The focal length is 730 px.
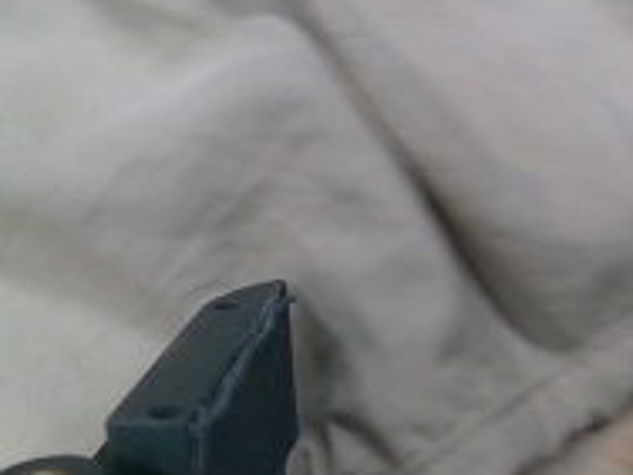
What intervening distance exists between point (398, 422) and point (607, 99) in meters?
0.07

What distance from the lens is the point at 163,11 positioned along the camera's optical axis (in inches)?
6.43

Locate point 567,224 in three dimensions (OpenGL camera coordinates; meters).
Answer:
(0.041, 0.002, -0.116)

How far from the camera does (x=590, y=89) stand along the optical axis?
0.449ft

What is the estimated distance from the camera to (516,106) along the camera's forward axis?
134 mm

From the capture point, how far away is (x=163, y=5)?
16.4cm

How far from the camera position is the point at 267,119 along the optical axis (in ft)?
0.47

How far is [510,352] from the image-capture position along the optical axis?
0.12 meters

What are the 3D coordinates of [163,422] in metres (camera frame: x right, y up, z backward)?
(-0.013, -0.017, -0.068)

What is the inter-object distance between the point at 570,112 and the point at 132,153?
8.2cm

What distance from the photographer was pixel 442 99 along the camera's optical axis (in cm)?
13.6

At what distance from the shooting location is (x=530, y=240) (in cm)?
11.7

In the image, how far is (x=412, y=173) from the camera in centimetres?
13.5

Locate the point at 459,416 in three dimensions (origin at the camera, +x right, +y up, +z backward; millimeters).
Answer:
(24, -30, -118)

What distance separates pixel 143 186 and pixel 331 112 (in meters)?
0.04
